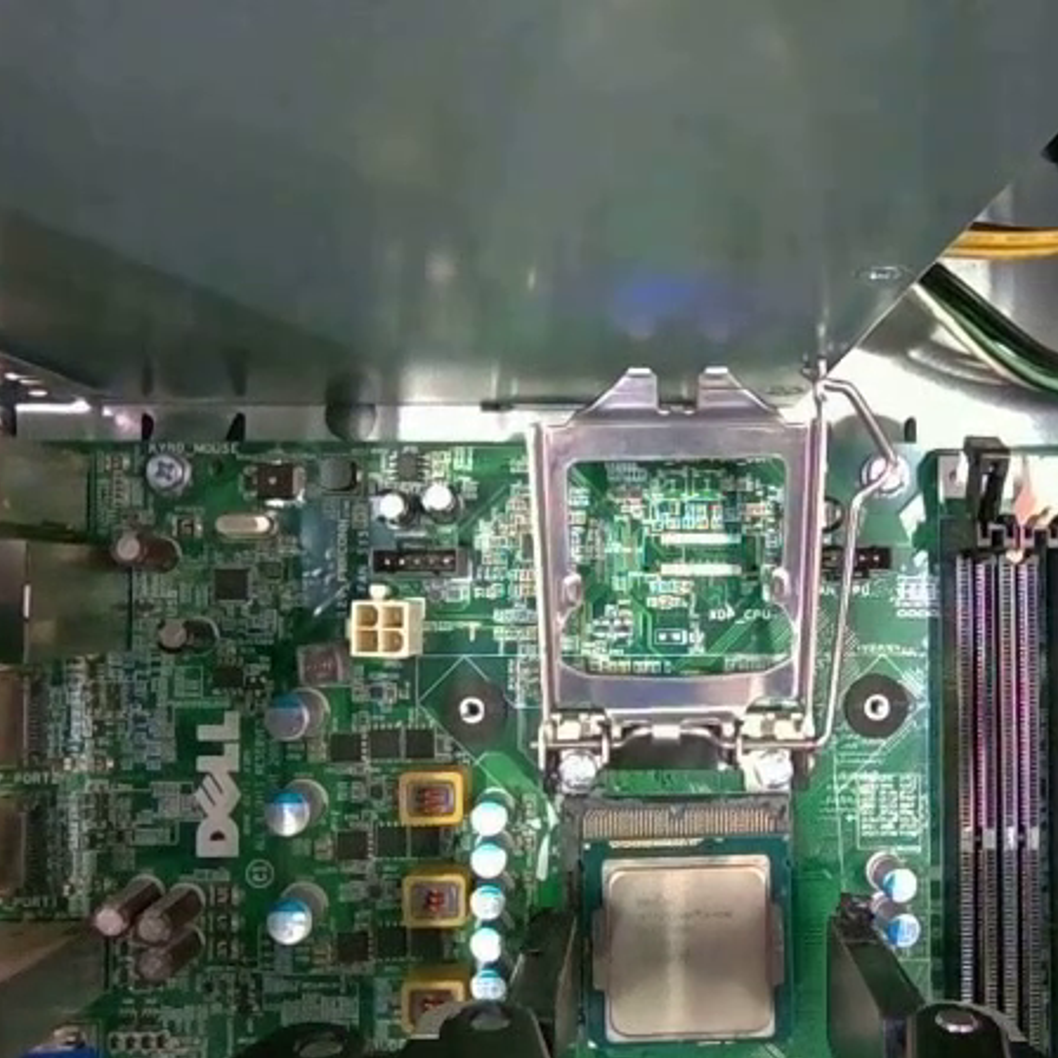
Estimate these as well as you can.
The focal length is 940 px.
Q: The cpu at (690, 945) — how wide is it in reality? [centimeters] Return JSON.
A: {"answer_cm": 3.0}
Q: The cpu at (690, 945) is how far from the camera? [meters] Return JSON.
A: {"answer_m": 0.168}
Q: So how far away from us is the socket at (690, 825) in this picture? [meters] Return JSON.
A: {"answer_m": 0.171}
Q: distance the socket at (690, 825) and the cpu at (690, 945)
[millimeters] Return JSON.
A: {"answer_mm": 21}
